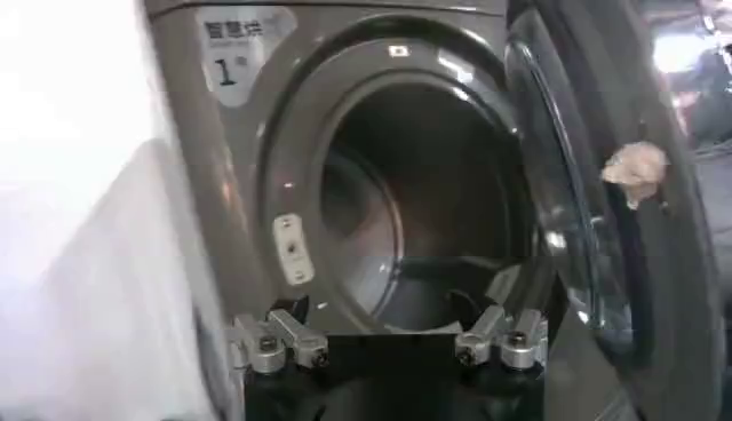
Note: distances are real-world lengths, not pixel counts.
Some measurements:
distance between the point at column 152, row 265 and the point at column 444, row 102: 81 cm.
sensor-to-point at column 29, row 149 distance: 86 cm.
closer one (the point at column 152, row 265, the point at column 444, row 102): The point at column 444, row 102.
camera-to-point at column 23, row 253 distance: 83 cm.
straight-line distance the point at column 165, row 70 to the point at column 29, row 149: 70 cm.
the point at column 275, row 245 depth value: 43 cm.
